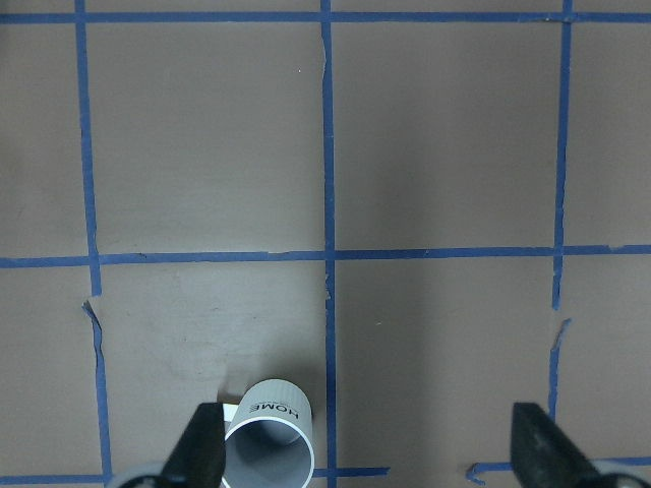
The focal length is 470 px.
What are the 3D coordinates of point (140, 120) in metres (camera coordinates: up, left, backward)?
(0.115, 0.176, -0.439)

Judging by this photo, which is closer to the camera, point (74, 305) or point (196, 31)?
point (196, 31)

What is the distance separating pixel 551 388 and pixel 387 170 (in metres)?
0.283

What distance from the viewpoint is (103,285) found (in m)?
0.462

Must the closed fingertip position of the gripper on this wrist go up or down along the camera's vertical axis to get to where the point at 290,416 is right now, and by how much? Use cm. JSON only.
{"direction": "down", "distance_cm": 9.2}

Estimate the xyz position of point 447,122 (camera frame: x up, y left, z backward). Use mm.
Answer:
(114, -110, -443)

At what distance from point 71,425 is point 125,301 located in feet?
0.483

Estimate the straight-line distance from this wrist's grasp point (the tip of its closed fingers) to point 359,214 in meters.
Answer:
0.307

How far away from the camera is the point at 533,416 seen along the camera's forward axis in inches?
5.30

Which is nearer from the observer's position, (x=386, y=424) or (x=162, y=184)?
(x=162, y=184)

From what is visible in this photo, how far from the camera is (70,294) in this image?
1.519ft

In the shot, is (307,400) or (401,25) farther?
(307,400)

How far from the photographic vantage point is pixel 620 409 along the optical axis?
49.0 cm

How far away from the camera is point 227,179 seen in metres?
0.448

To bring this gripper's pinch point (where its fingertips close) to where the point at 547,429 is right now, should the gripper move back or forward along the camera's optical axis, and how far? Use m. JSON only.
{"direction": "back", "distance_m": 0.034}

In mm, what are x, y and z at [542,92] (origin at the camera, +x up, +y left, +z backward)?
(142, -199, -440)

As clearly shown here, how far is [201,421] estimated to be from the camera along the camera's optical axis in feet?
0.433

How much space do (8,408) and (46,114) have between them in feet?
0.985

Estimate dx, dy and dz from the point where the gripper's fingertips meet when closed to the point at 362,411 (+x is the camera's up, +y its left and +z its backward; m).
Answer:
(-0.115, -0.022, -0.326)

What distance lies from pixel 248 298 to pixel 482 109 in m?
0.289

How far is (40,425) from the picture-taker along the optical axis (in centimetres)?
48.4

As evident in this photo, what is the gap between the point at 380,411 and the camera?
1.596ft

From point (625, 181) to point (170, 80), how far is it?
1.450 feet

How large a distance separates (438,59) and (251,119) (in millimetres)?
182

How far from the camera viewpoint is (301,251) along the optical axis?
460 millimetres
